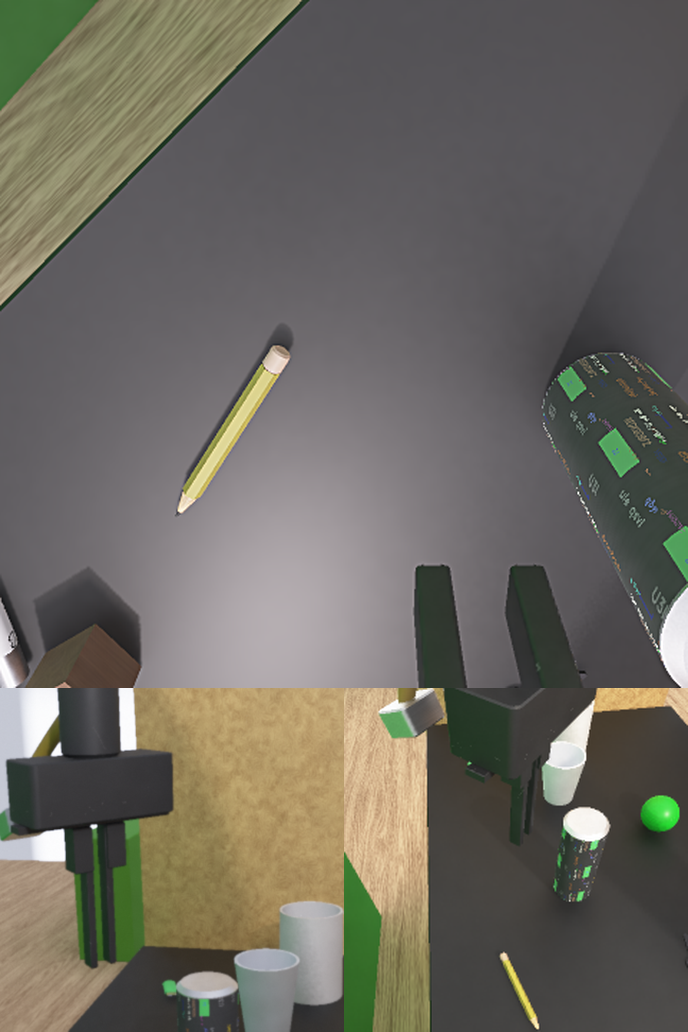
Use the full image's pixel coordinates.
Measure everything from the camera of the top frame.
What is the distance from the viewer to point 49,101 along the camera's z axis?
978 mm

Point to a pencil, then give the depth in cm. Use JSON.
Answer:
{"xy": [234, 424], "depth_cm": 28.2}

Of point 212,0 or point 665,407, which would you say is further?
point 212,0

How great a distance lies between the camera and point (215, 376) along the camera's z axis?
0.929ft

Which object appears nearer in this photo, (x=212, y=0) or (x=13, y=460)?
(x=13, y=460)

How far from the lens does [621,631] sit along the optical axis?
1.068 ft

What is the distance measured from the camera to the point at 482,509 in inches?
11.90

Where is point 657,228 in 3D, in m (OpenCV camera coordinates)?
(0.126, -0.046, 0.251)

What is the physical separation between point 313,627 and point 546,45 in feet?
0.94

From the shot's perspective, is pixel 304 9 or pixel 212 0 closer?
pixel 304 9

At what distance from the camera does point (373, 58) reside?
23.4 centimetres

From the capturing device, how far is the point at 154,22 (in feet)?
3.06

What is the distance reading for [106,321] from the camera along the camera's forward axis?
0.28 meters

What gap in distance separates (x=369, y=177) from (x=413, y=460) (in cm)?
12.8

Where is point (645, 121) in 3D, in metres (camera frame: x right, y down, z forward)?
(0.114, -0.084, 0.237)

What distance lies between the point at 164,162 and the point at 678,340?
0.732 ft

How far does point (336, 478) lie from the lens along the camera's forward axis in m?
0.30

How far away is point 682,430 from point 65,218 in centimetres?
102.6
